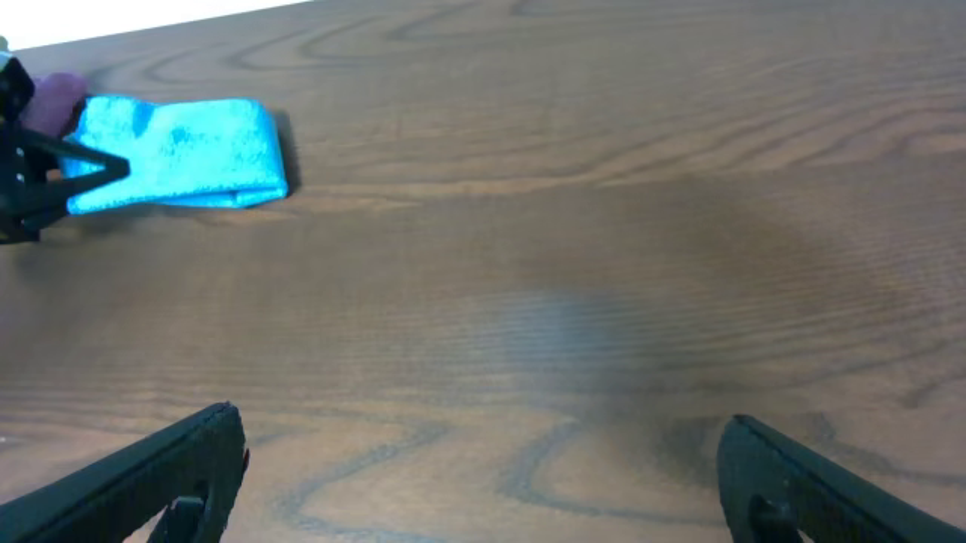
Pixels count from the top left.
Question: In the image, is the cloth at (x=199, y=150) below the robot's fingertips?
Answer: No.

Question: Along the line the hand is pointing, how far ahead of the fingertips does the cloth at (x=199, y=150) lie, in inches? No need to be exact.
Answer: Roughly 13 inches ahead of the tips.

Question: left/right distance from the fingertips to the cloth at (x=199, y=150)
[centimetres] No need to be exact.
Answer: Probably 23 centimetres left.

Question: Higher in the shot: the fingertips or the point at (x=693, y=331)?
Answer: The point at (x=693, y=331) is higher in the shot.

